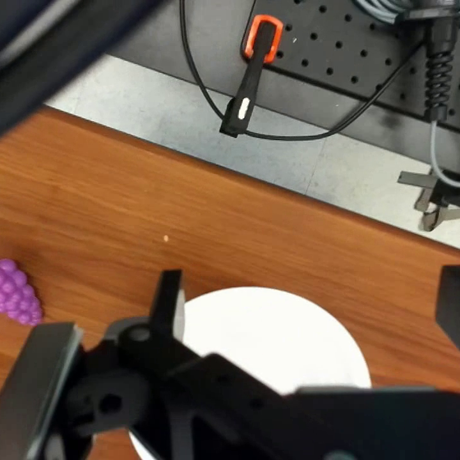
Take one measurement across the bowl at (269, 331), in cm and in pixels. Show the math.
Real size ≈ 16.5 cm
Opposite edges: (193, 298), (371, 383)
Size in the image = sqrt((371 - 193)^2 + (383 - 298)^2) = 197 px
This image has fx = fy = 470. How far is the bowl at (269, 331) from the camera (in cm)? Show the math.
Depth = focal length * real size / size in the image = 470 * 16.5 / 197 = 39.4 cm
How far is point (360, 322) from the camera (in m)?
0.455
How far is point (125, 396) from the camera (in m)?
0.114
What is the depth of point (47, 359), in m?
0.102
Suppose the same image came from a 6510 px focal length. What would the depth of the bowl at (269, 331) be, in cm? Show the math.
Depth = focal length * real size / size in the image = 6510 * 16.5 / 197 = 545.3 cm
